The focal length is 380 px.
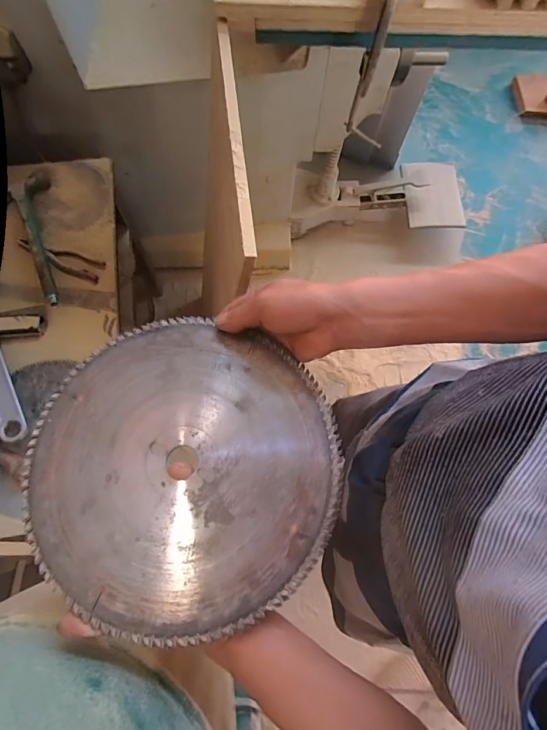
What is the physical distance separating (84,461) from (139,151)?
0.962 metres

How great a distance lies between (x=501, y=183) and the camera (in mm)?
1639

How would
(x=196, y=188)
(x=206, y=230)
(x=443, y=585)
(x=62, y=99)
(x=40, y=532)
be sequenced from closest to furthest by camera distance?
(x=443, y=585) → (x=40, y=532) → (x=62, y=99) → (x=196, y=188) → (x=206, y=230)

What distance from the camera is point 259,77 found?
0.920 m

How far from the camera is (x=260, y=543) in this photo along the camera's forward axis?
0.341m

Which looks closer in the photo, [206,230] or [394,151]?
[206,230]

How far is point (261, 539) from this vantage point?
343 millimetres

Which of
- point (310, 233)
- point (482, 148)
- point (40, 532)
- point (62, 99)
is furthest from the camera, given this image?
point (482, 148)

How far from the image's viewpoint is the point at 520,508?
0.757ft

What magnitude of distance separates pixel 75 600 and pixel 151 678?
0.111 meters

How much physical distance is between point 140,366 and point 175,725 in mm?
321

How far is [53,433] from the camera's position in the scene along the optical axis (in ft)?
1.217

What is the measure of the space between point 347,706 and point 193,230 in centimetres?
129.2

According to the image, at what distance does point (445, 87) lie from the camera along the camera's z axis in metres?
1.758

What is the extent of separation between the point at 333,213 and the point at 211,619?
141.6cm

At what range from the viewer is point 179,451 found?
365 millimetres

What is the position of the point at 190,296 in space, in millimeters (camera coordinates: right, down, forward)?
(-324, -267, 1500)

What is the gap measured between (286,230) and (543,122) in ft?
4.513

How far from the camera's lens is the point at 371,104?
0.991 m

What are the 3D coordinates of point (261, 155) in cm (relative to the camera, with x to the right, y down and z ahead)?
(-3.5, -61.2, 112.6)

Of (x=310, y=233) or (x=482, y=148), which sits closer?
(x=310, y=233)

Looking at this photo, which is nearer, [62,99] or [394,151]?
[62,99]

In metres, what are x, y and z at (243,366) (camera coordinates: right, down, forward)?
(-0.031, 0.002, 0.395)
